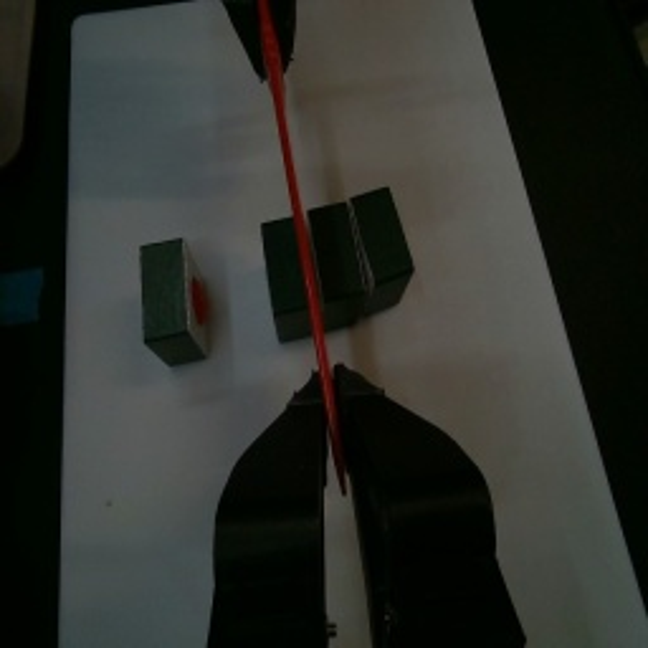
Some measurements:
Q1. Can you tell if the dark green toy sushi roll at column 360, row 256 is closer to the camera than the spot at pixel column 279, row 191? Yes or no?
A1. Yes

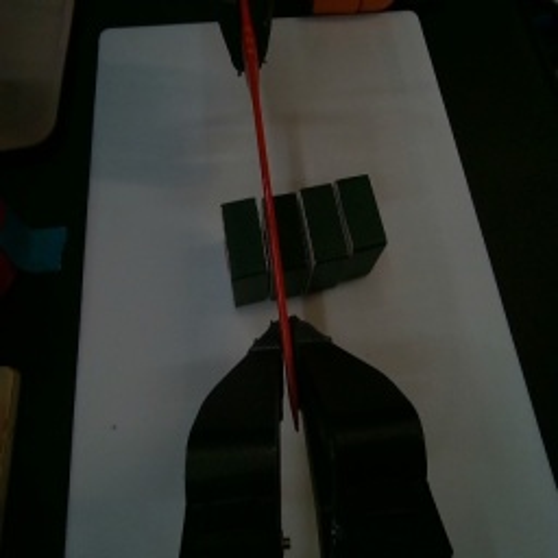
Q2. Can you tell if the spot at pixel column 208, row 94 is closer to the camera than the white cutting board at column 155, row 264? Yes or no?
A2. No

